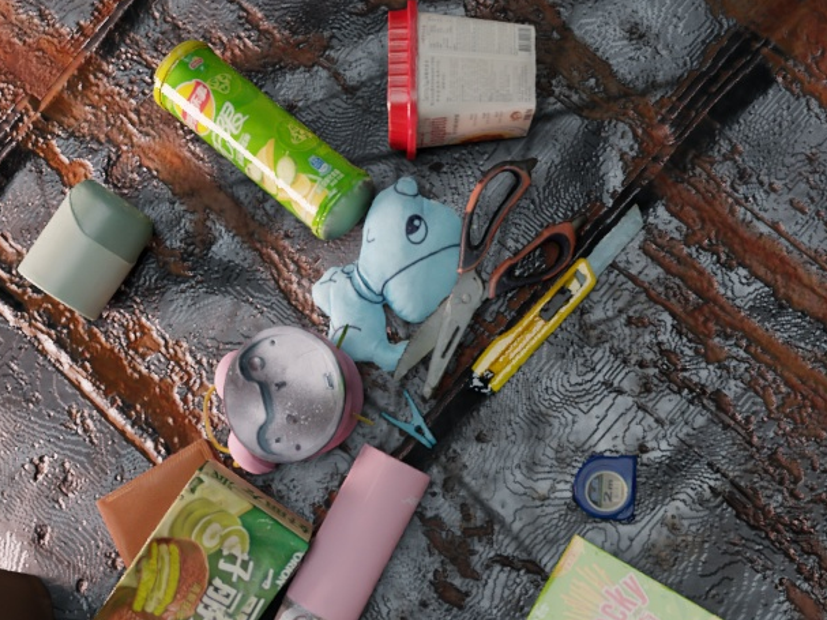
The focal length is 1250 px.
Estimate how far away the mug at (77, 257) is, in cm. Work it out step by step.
Edges: (121, 197), (53, 297)
Real size across the view: about 11.1 cm
Size in the image = sqrt((121 - 53)^2 + (297 - 197)^2) = 121 px
Depth = focal length * real size / size in the image = 1250 * 11.1 / 121 = 114.7 cm
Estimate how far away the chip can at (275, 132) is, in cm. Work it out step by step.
Edges: (165, 57), (360, 219)
Real size across the view: about 22.7 cm
Size in the image = sqrt((360 - 165)^2 + (219 - 57)^2) = 254 px
Depth = focal length * real size / size in the image = 1250 * 22.7 / 254 = 111.7 cm
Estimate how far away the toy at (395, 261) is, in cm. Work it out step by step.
Edges: (442, 203), (340, 346)
Real size across the view: about 15.4 cm
Size in the image = sqrt((442 - 340)^2 + (346 - 203)^2) = 176 px
Depth = focal length * real size / size in the image = 1250 * 15.4 / 176 = 109.4 cm
